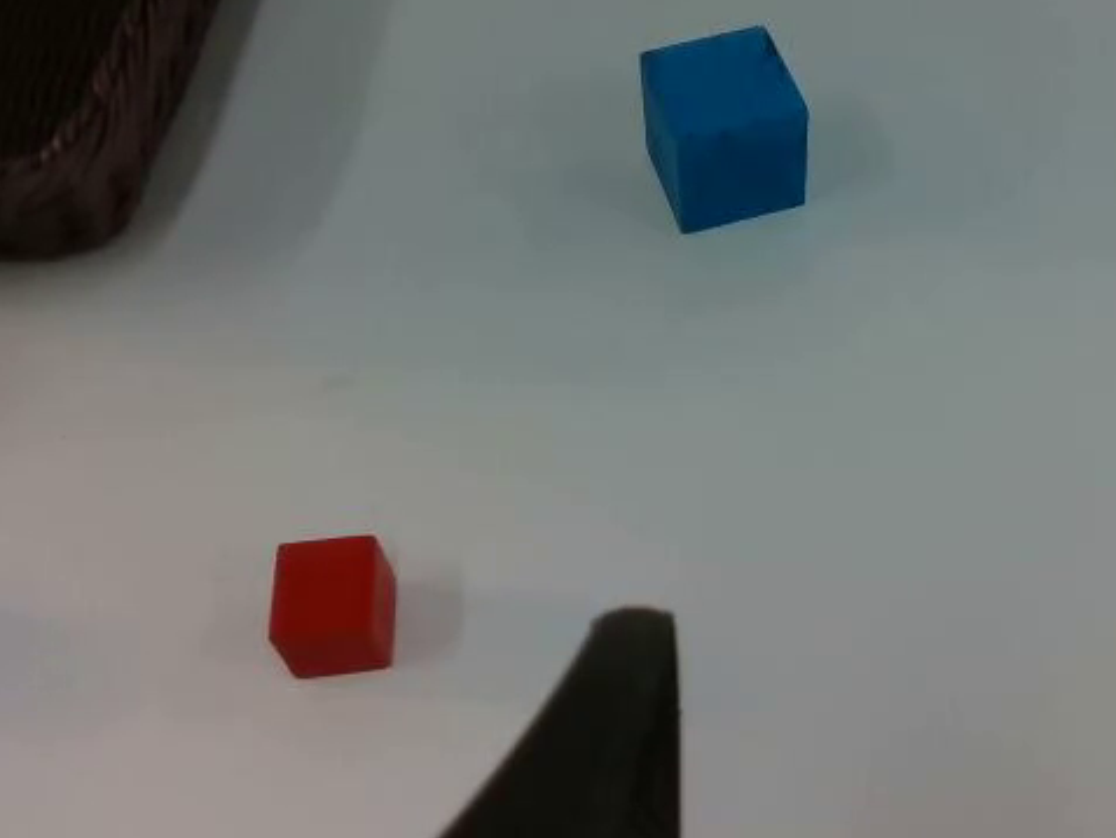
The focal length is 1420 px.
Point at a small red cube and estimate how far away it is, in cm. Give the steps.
Pixel: (333, 605)
Opposite edges: (332, 537), (332, 675)
Apparent size = 675 - 537 = 138 px
Real size ~ 4.0 cm
Distance = focal length * real size / apparent size = 1420 * 4.0 / 138 = 41.2 cm
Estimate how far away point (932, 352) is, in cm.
49.2
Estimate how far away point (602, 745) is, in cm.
8.9
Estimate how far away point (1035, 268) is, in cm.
51.6
